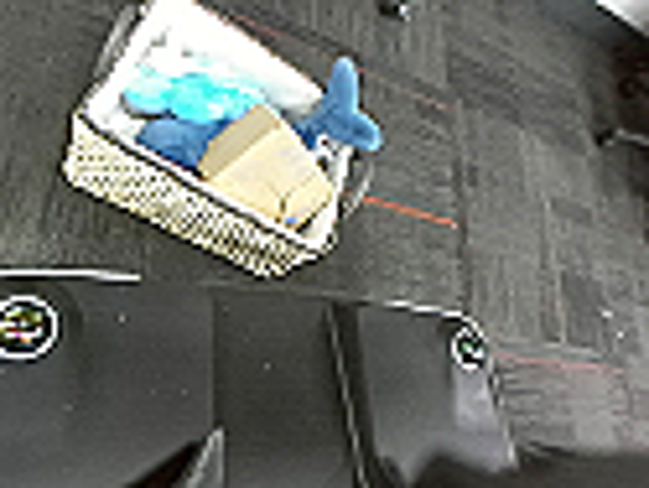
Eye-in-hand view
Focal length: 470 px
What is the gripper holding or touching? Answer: Nothing that can be seen.
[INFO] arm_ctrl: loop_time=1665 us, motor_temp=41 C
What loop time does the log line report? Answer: The log line reports a loop time of 1665 us.
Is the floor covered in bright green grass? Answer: No, the floor is a dark grey patterned surface with thin orange-red lines.
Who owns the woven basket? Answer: I can't tell from the photo who owns the basket.
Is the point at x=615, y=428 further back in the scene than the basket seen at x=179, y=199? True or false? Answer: True
